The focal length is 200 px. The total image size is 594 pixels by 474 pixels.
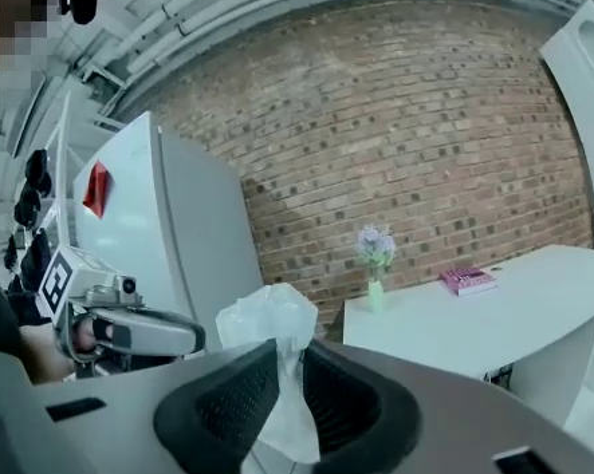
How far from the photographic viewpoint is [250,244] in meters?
0.967

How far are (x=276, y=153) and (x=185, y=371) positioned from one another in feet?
3.613

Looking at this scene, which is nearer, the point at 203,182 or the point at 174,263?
the point at 174,263

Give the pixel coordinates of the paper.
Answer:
[288,419]

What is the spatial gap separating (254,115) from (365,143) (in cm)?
64.6

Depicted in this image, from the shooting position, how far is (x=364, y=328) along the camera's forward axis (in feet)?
2.234

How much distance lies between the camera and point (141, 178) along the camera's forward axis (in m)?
0.457

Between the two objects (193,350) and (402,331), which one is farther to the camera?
(402,331)

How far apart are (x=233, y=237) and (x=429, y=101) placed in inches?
47.75

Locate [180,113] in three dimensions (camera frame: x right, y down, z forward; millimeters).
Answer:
(-817, -881, 1180)

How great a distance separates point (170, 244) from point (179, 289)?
0.396 ft

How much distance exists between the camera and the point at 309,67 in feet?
3.198

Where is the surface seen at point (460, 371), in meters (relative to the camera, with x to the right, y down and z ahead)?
(0.374, 0.304, 0.335)

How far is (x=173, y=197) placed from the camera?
0.522 meters

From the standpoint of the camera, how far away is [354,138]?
37.46 inches

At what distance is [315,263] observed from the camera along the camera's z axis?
3.365 ft

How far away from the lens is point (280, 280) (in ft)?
3.508

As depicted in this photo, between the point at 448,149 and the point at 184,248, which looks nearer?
the point at 184,248
